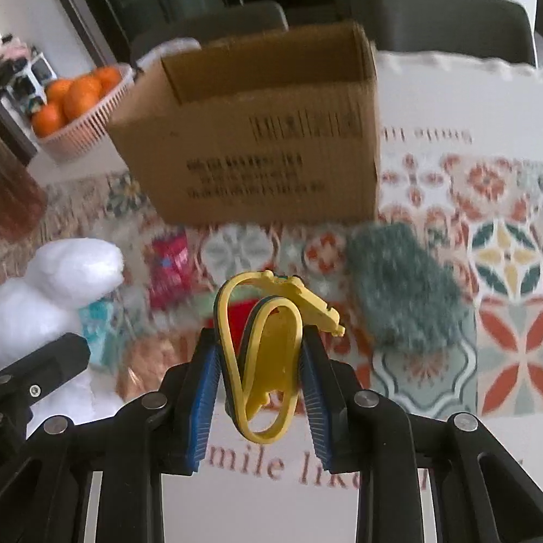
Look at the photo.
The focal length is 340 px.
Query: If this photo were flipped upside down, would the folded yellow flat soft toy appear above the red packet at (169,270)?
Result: Yes.
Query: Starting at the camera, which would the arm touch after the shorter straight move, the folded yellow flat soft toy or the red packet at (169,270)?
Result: The folded yellow flat soft toy.
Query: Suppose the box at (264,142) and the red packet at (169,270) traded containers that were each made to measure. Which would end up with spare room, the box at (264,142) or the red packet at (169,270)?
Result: The red packet.
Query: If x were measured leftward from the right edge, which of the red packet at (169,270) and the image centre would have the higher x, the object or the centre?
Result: The object.
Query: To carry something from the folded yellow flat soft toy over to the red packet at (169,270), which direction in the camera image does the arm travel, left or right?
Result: Left.
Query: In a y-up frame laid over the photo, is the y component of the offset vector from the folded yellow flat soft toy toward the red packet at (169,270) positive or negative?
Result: Positive.
